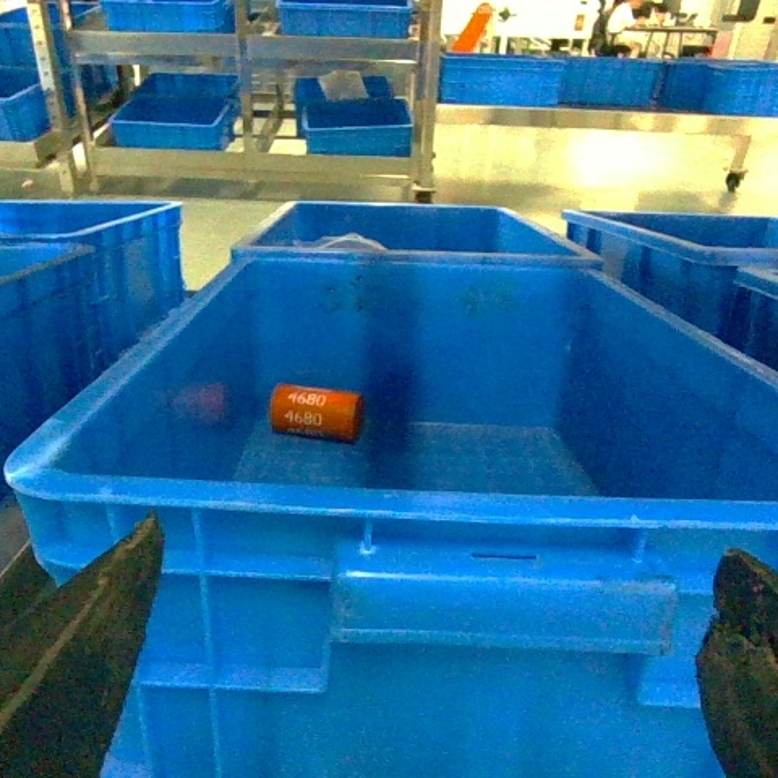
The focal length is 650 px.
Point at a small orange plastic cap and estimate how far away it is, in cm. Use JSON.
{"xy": [316, 414], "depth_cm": 58.4}
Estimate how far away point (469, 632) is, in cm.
19.9
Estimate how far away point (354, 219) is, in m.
1.040
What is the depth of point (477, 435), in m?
0.617
